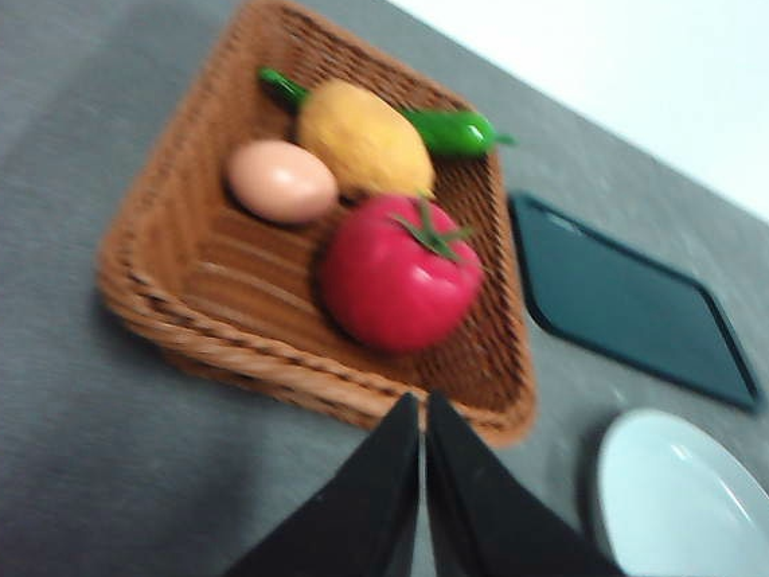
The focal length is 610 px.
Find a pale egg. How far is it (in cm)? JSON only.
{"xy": [281, 179], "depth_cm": 31.9}
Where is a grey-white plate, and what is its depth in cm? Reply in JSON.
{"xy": [697, 503], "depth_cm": 40.4}
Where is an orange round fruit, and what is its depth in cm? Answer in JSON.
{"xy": [365, 143], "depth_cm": 35.4}
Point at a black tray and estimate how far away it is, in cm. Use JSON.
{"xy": [628, 299], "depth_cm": 54.2}
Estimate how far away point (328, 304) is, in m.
0.307
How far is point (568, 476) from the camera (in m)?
0.362
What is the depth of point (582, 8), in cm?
70.5
